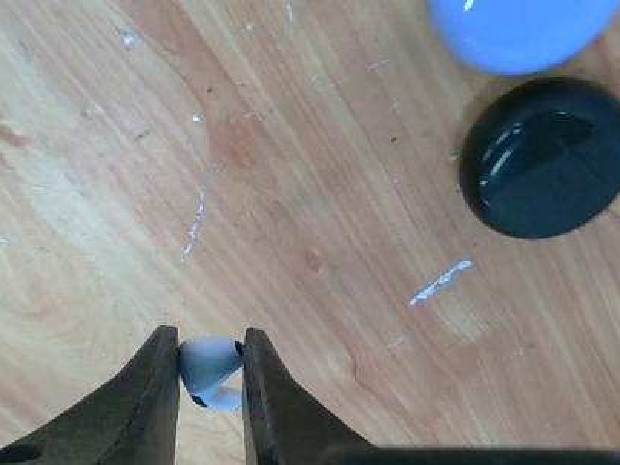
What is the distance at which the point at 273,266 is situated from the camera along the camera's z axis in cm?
20.9

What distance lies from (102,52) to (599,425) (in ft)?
0.82

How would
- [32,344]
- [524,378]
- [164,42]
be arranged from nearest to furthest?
[164,42]
[32,344]
[524,378]

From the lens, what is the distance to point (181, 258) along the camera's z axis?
0.20 metres

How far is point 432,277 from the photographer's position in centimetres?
21.9

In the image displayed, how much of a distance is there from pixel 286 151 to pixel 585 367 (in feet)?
0.51

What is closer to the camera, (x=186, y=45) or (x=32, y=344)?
(x=186, y=45)

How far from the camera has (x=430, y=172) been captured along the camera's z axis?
19.8 cm

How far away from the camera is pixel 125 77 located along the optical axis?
0.562 feet

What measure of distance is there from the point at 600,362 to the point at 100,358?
0.649ft

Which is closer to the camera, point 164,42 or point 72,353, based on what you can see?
point 164,42

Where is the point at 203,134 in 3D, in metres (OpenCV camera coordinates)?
(-0.033, -0.030, 0.183)

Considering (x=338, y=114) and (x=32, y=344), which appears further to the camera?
(x=32, y=344)

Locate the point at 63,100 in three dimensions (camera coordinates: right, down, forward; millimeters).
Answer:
(-73, -39, 172)

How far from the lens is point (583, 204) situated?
18.6cm

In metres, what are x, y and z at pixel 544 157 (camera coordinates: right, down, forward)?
(0.065, -0.021, 0.177)

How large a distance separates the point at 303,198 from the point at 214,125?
0.124 ft

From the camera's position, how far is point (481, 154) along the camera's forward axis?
180mm

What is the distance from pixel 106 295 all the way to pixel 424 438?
14.9cm

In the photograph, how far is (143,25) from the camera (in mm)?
165

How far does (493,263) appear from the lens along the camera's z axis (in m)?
0.22

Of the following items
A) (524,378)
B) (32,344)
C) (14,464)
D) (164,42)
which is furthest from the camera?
(524,378)
